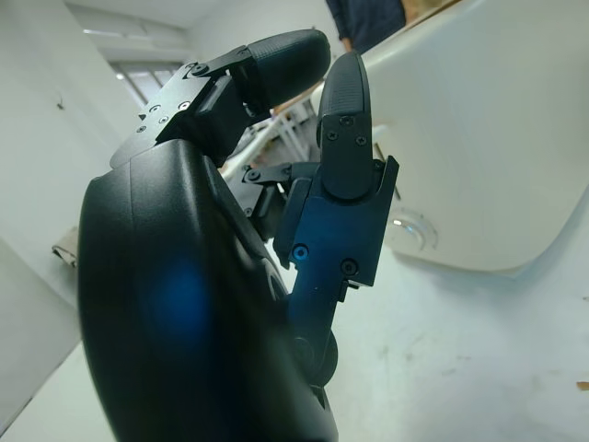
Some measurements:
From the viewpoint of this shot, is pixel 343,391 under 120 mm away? No
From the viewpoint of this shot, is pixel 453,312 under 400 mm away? Yes
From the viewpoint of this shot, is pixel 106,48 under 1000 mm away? No
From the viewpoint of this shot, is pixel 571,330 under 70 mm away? No
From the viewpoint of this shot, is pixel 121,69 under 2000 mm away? No
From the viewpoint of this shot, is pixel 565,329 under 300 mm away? Yes
